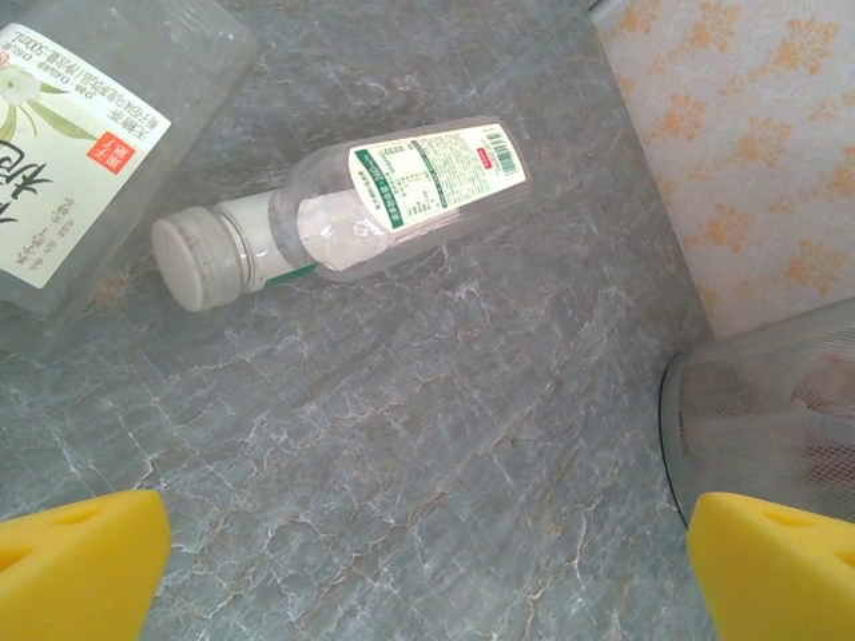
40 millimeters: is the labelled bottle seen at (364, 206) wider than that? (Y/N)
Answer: Y
